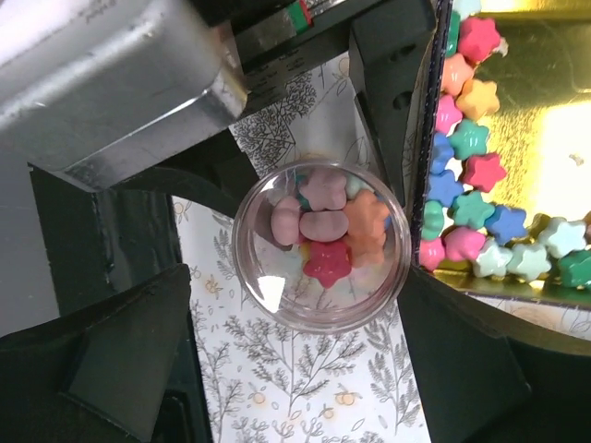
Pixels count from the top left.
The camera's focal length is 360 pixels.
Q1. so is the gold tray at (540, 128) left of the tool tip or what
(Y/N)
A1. N

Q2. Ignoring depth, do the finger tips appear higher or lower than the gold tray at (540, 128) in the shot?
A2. lower

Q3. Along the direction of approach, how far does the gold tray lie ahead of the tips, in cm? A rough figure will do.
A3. ~10 cm

